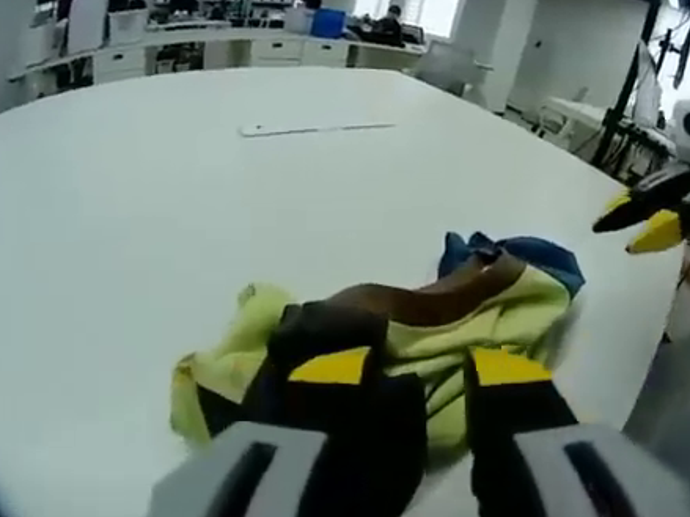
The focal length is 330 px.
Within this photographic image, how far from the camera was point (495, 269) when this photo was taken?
197 mm

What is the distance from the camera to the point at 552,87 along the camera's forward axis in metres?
3.669

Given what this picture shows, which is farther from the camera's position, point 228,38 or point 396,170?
point 228,38

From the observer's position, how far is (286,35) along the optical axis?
206.1 centimetres

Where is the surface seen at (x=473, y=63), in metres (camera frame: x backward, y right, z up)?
(-2.493, 1.127, 1.786)

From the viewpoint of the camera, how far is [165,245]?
0.276 meters

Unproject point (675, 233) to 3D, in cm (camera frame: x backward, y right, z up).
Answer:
(-14.7, 23.0, 0.8)

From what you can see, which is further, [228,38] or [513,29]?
[513,29]

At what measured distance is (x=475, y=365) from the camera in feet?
0.323

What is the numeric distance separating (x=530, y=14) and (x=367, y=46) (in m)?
2.831

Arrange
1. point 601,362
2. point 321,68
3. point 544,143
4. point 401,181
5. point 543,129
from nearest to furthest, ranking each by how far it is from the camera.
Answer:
point 601,362
point 401,181
point 544,143
point 321,68
point 543,129

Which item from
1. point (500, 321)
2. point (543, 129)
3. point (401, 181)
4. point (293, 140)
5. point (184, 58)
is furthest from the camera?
point (184, 58)

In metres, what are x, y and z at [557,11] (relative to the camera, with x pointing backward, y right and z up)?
(-3.105, 2.969, 3.618)

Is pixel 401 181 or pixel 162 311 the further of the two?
pixel 401 181

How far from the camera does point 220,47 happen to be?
3.746 metres

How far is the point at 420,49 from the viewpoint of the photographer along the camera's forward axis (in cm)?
264.0

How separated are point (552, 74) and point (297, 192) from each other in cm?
511.1

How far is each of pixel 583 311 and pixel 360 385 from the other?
0.914ft

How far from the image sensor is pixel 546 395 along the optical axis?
0.238ft

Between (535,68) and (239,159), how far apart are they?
523.5 centimetres

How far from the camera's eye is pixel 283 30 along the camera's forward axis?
2.418 m

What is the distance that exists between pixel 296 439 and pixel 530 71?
5.499 meters
